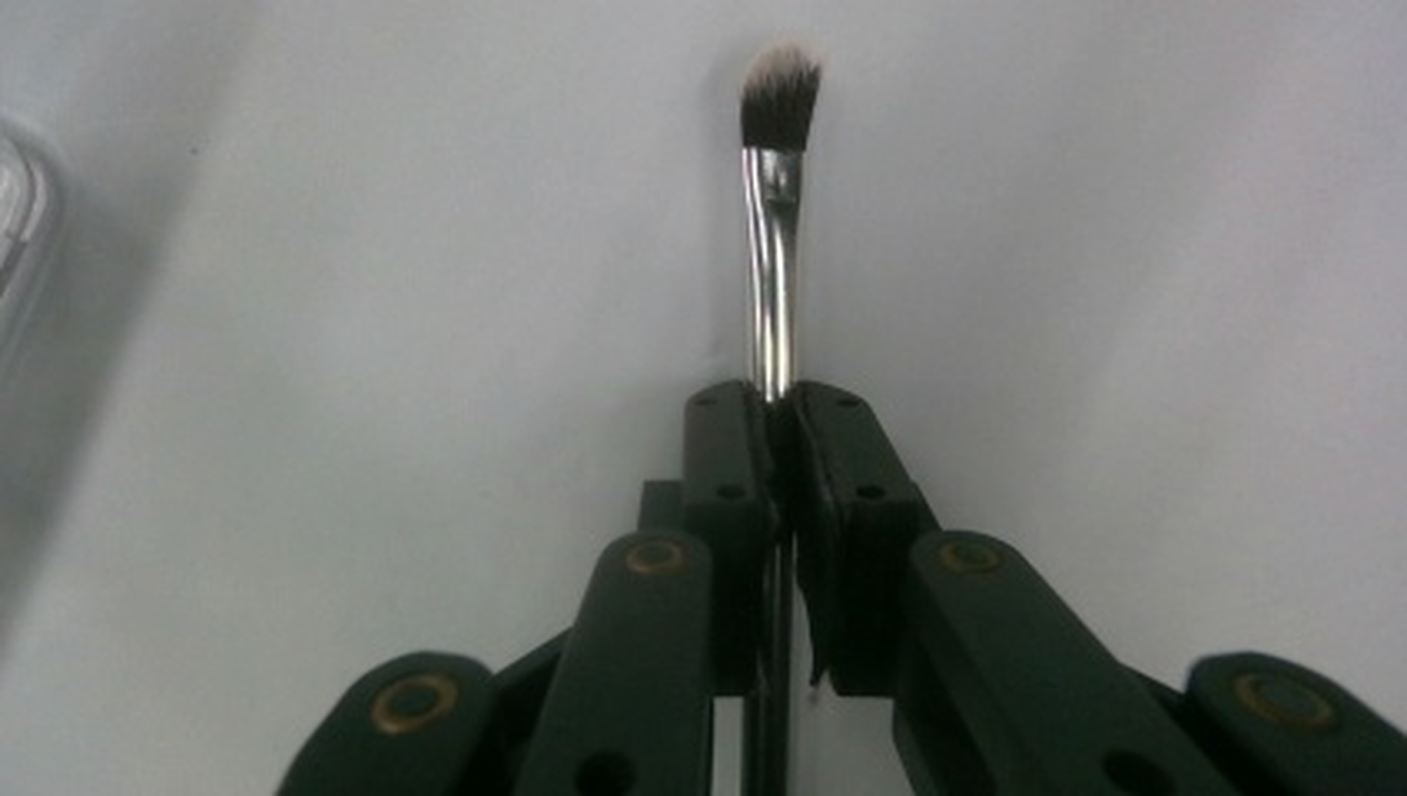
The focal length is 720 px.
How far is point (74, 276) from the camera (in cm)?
9.9
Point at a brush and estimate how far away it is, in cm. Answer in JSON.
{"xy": [784, 77], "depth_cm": 8.7}
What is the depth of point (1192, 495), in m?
0.112
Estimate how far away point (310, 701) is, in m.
0.109
